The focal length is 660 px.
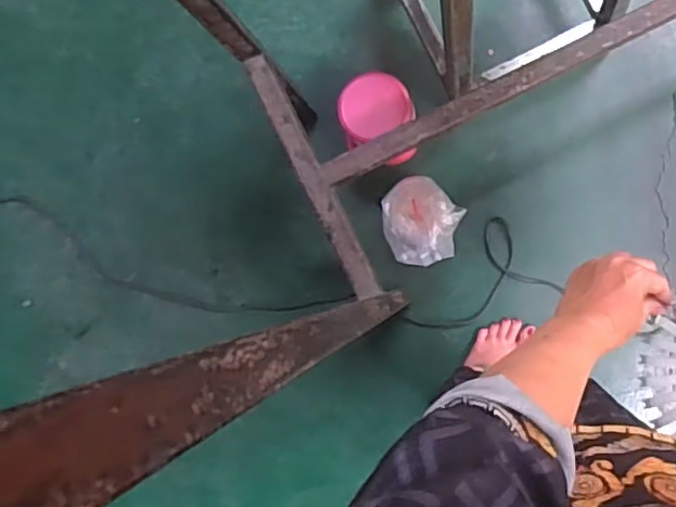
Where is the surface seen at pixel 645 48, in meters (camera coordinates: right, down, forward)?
(0.563, -0.380, 1.107)

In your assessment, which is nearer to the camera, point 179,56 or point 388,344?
point 388,344

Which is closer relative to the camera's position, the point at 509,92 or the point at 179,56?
the point at 509,92

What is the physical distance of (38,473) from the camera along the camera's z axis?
155mm

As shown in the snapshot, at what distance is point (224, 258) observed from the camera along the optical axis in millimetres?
1241

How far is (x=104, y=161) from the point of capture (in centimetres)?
133.0

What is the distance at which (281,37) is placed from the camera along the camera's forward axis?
124.8cm

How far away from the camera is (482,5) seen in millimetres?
1152

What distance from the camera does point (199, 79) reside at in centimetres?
130.1

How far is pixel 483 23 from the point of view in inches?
45.51

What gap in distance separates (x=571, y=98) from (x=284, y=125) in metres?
0.558

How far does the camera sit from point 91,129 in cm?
135.0

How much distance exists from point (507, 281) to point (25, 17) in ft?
3.208

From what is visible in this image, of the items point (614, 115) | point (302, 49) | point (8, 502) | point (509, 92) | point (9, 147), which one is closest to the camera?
point (8, 502)

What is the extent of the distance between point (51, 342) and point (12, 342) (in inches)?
3.68

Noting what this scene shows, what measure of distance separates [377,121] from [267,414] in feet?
1.790

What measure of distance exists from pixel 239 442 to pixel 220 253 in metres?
0.329

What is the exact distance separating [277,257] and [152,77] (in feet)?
1.392

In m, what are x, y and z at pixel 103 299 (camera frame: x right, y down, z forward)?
(-0.396, 0.079, 1.311)

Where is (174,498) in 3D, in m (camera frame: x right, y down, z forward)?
(-0.260, 0.415, 1.231)

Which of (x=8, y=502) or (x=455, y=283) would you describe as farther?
(x=455, y=283)

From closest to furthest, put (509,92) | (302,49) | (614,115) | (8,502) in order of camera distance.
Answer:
(8,502) → (509,92) → (614,115) → (302,49)

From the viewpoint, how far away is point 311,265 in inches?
47.99
